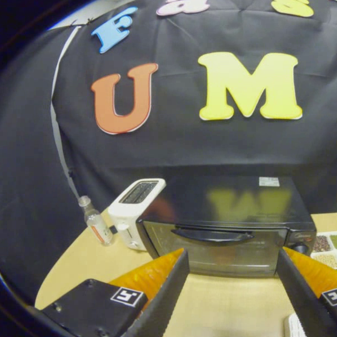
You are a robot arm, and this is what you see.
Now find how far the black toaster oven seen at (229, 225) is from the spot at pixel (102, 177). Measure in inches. It's about 26.7 in.
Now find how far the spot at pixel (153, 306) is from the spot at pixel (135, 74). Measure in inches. It's about 30.2 in.
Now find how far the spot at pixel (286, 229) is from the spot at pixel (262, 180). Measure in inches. It's about 8.3 in.
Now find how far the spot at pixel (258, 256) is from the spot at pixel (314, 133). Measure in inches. It's about 19.8 in.
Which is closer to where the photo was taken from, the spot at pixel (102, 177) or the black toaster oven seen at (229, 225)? That's the black toaster oven seen at (229, 225).
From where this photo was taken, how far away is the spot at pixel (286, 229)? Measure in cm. Looks like 21.6 cm.
